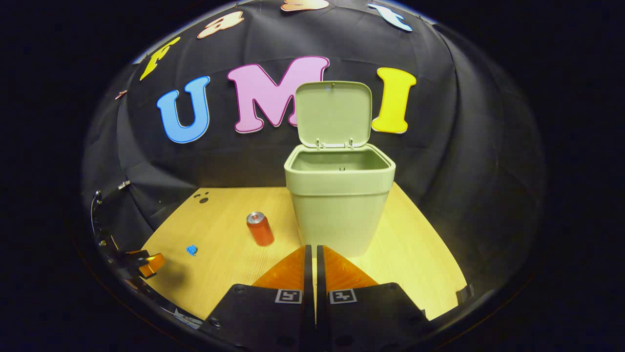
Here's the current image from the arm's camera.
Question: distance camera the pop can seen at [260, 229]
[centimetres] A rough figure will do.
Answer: Roughly 39 centimetres from the viewpoint.

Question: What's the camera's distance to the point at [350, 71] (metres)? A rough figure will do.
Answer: 0.39 metres, roughly.

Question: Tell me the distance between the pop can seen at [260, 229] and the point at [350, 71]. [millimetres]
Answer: Roughly 621 millimetres.

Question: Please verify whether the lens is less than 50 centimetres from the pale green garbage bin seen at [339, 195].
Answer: Yes

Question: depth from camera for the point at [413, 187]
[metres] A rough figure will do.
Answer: Looks like 0.71 metres.

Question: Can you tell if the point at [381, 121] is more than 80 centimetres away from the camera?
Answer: No

